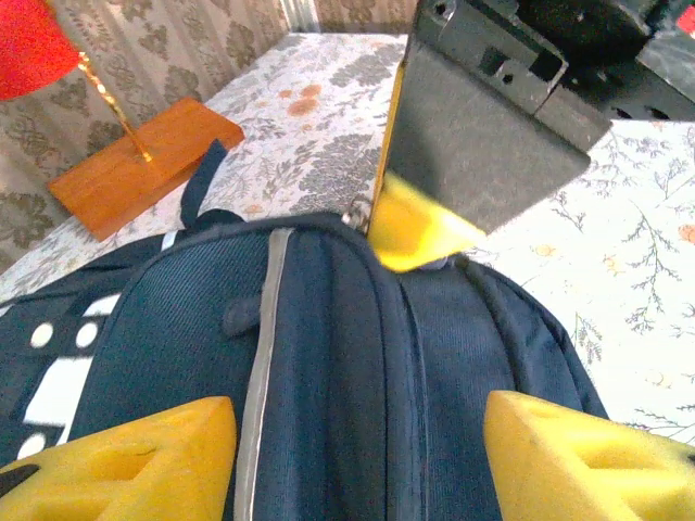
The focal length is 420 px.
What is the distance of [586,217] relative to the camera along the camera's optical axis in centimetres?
34.3

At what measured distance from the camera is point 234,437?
0.312ft

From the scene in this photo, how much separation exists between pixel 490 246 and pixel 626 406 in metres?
0.147

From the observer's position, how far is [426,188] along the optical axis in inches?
4.68

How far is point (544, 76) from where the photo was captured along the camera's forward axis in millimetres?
113

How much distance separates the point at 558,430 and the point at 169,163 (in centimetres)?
51.7

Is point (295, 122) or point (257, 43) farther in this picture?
point (257, 43)

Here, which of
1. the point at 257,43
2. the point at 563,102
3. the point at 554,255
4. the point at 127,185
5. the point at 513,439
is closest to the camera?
the point at 513,439

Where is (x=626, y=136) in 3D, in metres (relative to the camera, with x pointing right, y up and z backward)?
(0.259, 0.118, -0.395)

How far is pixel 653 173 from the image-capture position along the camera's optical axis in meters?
0.359

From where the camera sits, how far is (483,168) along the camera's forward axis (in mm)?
115

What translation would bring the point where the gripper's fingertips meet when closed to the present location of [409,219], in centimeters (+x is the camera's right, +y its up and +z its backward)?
(1.6, 4.7, -3.2)

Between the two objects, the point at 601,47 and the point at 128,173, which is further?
the point at 128,173

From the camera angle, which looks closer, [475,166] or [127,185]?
[475,166]

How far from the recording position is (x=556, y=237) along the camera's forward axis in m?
0.338

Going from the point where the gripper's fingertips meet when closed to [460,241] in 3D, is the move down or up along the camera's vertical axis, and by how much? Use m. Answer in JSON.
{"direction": "up", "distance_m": 0.040}

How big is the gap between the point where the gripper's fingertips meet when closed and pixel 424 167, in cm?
6.7

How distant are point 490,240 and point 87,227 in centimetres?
41.3

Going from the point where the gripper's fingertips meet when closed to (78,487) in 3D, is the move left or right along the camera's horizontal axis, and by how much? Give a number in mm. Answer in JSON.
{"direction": "left", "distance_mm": 41}

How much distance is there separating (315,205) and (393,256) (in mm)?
290

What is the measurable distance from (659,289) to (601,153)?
0.155 metres

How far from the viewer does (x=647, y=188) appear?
350 mm

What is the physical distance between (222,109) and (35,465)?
0.610m

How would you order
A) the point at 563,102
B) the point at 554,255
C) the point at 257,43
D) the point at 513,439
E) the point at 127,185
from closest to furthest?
the point at 513,439 → the point at 563,102 → the point at 554,255 → the point at 127,185 → the point at 257,43

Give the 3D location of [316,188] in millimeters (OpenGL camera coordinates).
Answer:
(-36, 76, -442)

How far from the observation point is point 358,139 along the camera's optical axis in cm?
48.4

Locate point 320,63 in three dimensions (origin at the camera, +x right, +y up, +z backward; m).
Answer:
(-0.046, 0.298, -0.634)
